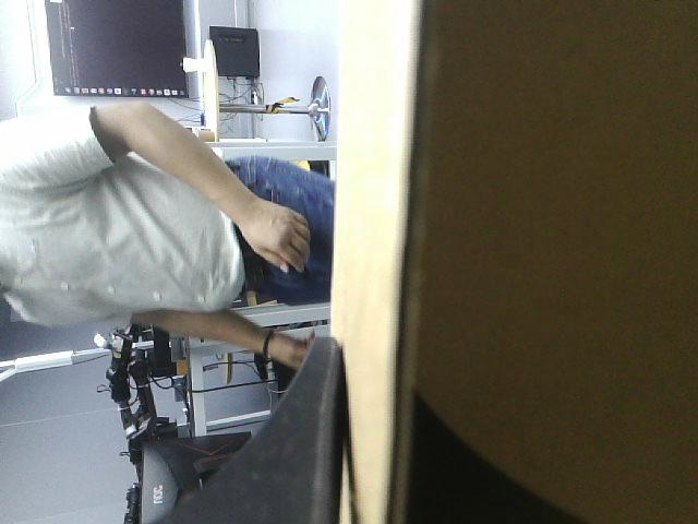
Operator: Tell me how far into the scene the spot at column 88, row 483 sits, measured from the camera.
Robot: 2.822 m
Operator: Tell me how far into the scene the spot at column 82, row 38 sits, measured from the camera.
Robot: 4.184 m
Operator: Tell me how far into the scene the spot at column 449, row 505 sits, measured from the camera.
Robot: 0.060 m
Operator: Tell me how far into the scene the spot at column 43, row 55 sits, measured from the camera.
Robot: 4.128 m
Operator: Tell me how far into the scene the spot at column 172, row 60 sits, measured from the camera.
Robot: 4.370 m
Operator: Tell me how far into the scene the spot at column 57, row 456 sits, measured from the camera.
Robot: 2.923 m
